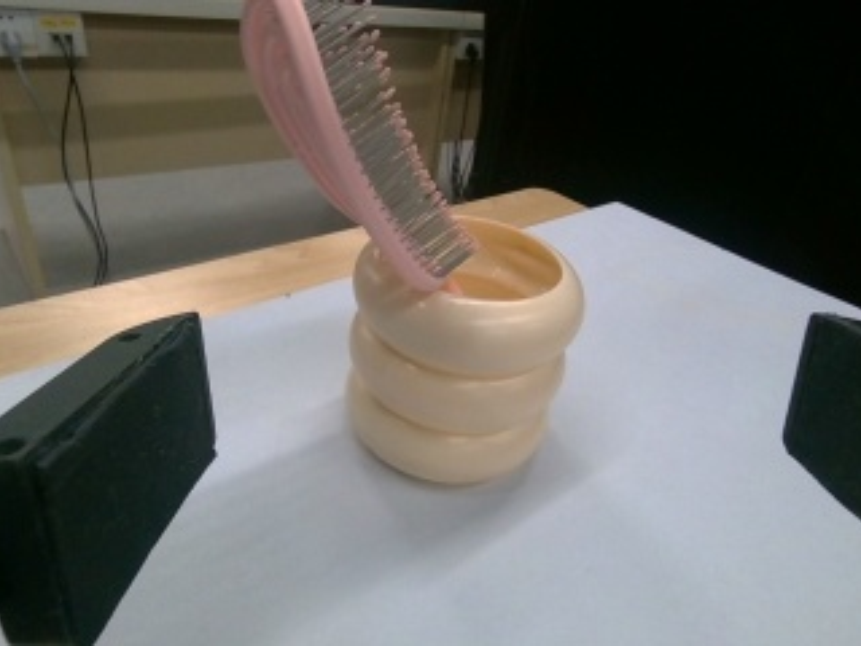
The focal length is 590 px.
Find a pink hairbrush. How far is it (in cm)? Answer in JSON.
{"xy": [316, 60], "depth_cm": 15.5}
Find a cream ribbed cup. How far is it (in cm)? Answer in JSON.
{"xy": [458, 353], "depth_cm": 22.8}
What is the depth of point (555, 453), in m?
0.31
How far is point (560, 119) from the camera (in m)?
1.36
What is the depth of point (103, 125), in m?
1.28
